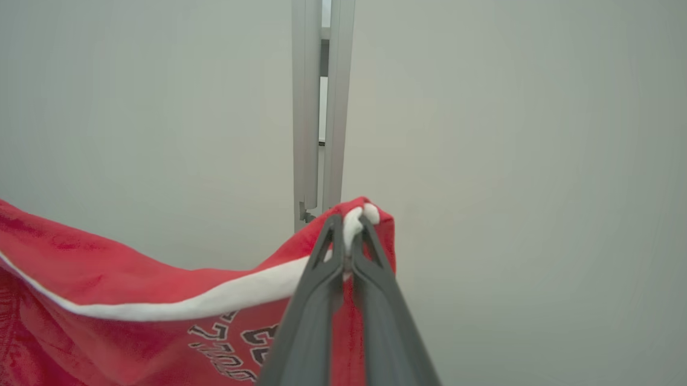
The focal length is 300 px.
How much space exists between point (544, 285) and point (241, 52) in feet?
1.890

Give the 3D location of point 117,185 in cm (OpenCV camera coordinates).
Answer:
(-46.0, -1.5, 58.8)

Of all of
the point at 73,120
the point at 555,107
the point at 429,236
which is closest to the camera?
the point at 555,107

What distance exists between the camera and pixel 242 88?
17.85 inches

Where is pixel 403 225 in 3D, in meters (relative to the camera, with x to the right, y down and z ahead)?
(0.094, 0.051, 0.476)

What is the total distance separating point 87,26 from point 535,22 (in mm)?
664

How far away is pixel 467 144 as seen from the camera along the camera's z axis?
1.346 ft

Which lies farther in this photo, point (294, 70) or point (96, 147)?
point (96, 147)

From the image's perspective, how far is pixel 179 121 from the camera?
0.499 meters

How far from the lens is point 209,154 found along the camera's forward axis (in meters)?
0.510

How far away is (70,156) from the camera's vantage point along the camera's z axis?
1.933 feet

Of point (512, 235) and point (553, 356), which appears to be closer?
point (512, 235)

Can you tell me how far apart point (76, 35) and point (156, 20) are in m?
0.176

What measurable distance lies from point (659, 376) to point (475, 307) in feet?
1.085

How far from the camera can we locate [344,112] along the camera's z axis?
0.432 metres

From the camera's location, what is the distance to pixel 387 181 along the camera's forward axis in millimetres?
455

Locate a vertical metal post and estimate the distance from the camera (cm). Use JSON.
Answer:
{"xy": [316, 102], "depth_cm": 43.9}

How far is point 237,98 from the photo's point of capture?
46.1cm
